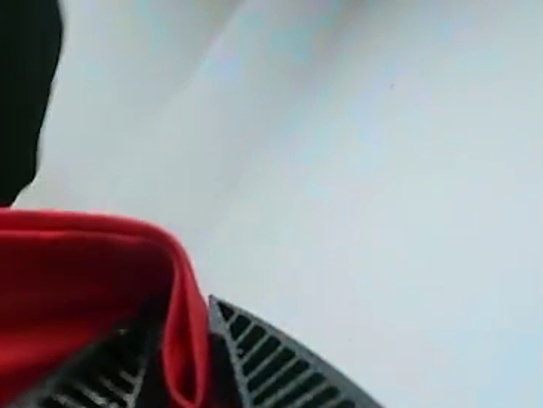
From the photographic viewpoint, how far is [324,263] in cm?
102.1

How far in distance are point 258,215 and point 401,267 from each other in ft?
1.505

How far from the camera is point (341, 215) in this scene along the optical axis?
1.059m

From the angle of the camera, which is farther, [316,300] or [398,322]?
[316,300]

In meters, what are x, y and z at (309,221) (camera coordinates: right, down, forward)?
(0.063, 0.030, 1.128)

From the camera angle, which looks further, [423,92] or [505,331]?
[423,92]

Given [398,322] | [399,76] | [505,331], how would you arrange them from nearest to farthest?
[505,331]
[398,322]
[399,76]

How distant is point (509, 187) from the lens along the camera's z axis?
0.803 metres

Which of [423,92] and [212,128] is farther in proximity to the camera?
[212,128]

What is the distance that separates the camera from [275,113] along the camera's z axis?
62.09 inches

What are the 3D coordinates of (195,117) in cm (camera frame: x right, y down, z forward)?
(-17.3, -19.5, 151.8)

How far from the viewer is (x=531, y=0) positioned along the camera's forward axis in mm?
995

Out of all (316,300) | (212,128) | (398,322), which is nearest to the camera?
(398,322)

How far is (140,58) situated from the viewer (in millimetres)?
1587

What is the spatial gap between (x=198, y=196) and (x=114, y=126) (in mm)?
260

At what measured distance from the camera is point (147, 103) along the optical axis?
1.568 metres

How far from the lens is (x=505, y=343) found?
68.0 cm

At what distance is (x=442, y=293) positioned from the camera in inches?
31.13

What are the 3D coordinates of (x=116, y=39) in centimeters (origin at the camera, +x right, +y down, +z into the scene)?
(-36.7, -39.0, 157.6)

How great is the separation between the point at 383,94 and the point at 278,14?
0.552m

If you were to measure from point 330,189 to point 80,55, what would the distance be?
745mm

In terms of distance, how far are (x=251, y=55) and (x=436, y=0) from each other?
0.500 m

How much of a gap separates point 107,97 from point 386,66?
0.669 meters
